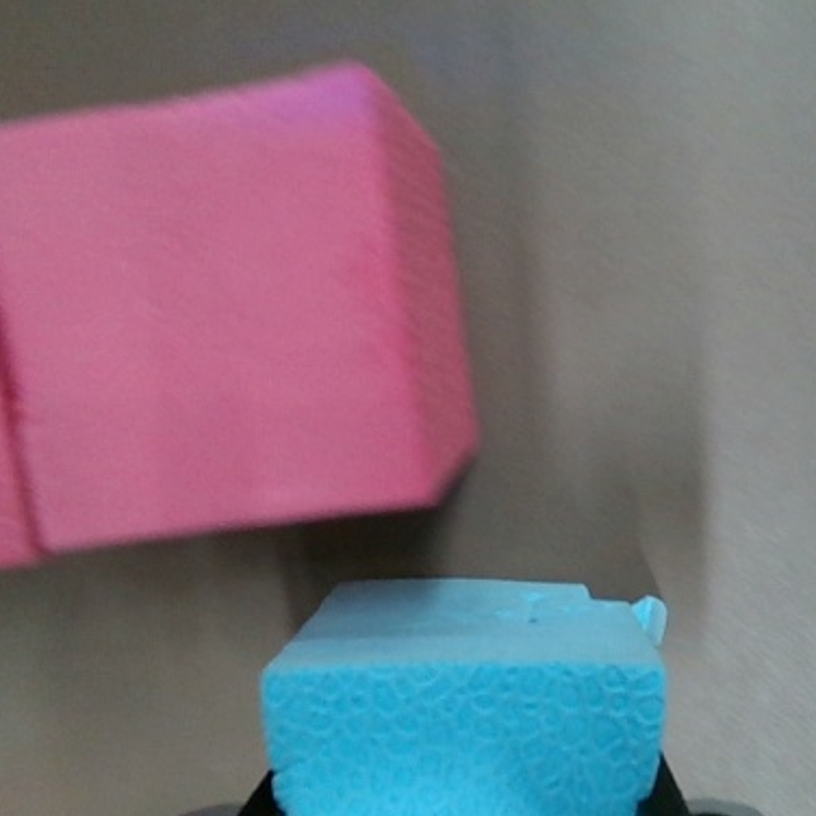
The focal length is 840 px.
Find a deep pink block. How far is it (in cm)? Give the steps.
Location: (220, 270)
Opposite edges: (188, 99), (262, 522)
Span in pixels = √((262 - 188)² + (522 - 99)²) = 429 px
Physical span ≈ 6.0 cm
Depth = focal length × physical span / span in pixels = 840 × 6.0 / 429 = 11.7 cm
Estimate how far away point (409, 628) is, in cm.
14.0
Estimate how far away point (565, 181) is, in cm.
16.9
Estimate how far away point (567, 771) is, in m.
0.124
